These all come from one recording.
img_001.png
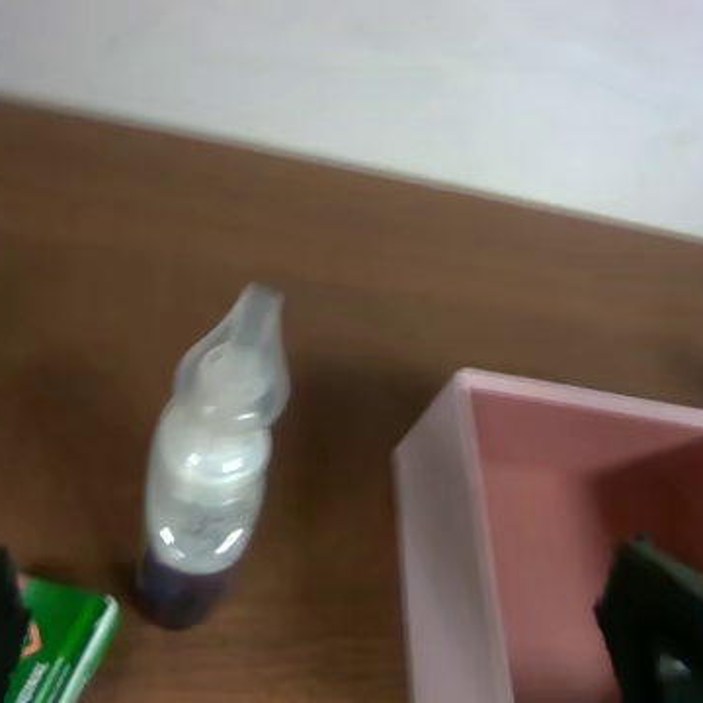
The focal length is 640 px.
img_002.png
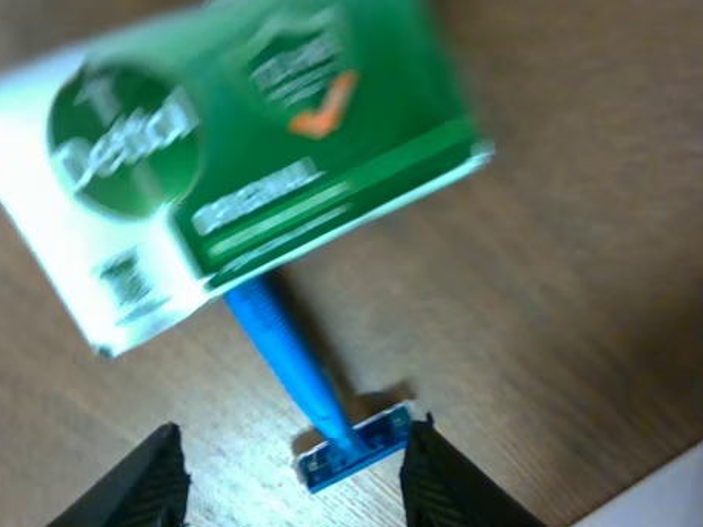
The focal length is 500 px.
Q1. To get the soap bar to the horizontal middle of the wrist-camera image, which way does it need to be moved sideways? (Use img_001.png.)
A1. right

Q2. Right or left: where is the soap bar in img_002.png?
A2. left

